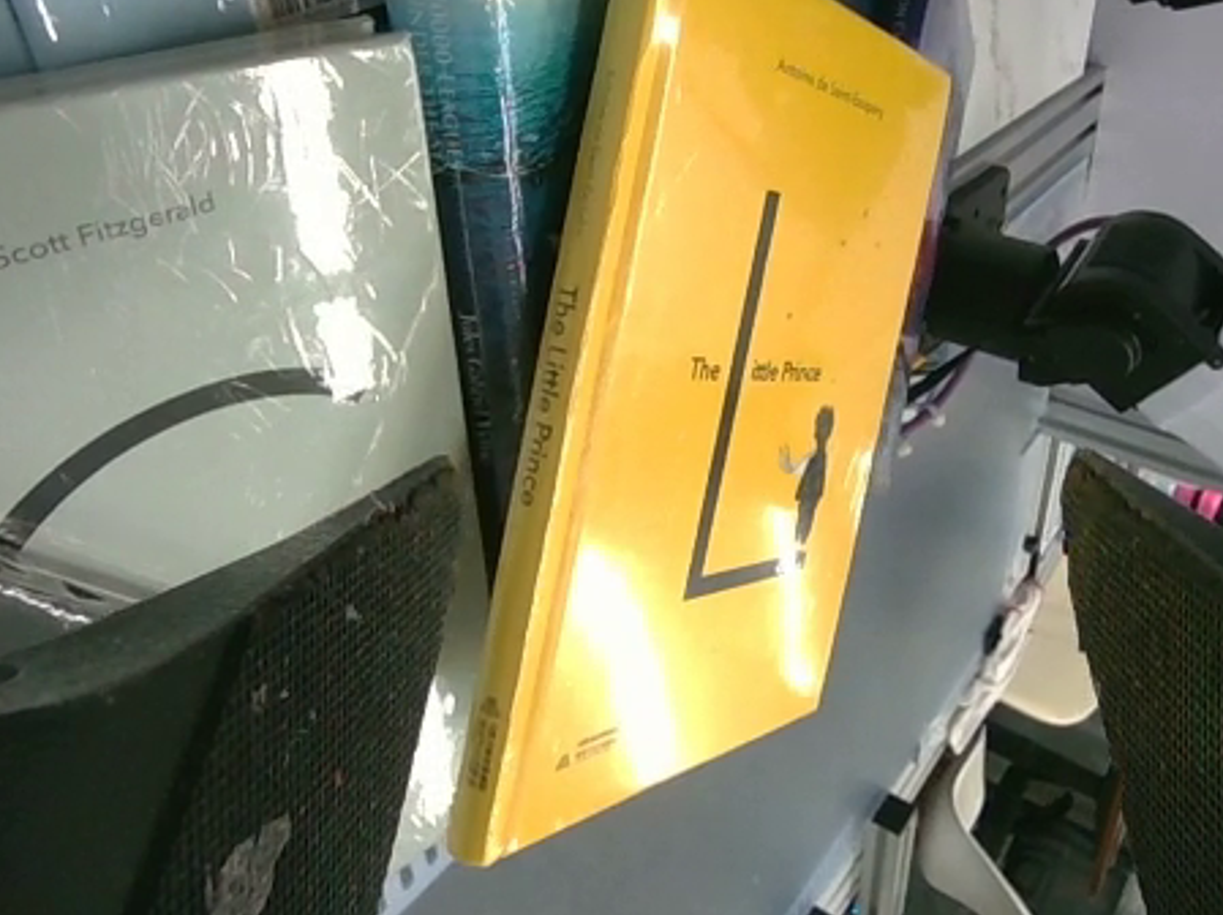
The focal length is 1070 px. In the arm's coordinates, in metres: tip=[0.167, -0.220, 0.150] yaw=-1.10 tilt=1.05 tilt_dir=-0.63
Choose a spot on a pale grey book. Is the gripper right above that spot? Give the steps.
Pale grey book: pixel (126, 328)
Where the gripper would land: (279, 293)
Offset right in the picture ≈ -0.026 m
Offset up in the picture ≈ 0.003 m
Picture right, in the arm's axes = (cos(yaw), sin(yaw)) = (cos(-1.10), sin(-1.10)) = (0.454, -0.891)
Picture up, in the arm's axes = (-sin(yaw), cos(yaw)) = (0.891, 0.454)
Move = offset right × picture right + offset up × picture up = -0.026 × (0.454, -0.891) + 0.003 × (0.891, 0.454) = (-0.009, 0.025) m
Goal = tip + move = (0.167, -0.220) + (-0.009, 0.025) = (0.158, -0.195) m
Length of the move = √((-0.009)² + 0.025²) = 0.027 m
Lined up (within 0.02 m)? 0.027 ≥ 0.02, so no
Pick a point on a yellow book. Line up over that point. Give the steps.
Yellow book: pixel (698, 382)
Where the gripper would land: (279, 293)
Offset right in the picture ≈ 0.080 m
Offset up in the picture ≈ -0.046 m
Picture right, in the arm's axes = (cos(yaw), sin(yaw)) = (cos(-1.10), sin(-1.10)) = (0.454, -0.891)
Picture up, in the arm's axes = (-sin(yaw), cos(yaw)) = (0.891, 0.454)
Move = offset right × picture right + offset up × picture up = 0.080 × (0.454, -0.891) + (-0.046) × (0.891, 0.454) = (-0.005, -0.092) m
Goal = tip + move = (0.167, -0.220) + (-0.005, -0.092) = (0.162, -0.312) m
Length of the move = √((-0.005)² + (-0.092)²) = 0.092 m
Lined up before moving (within 0.02 m)? 0.092 ≥ 0.02, so no
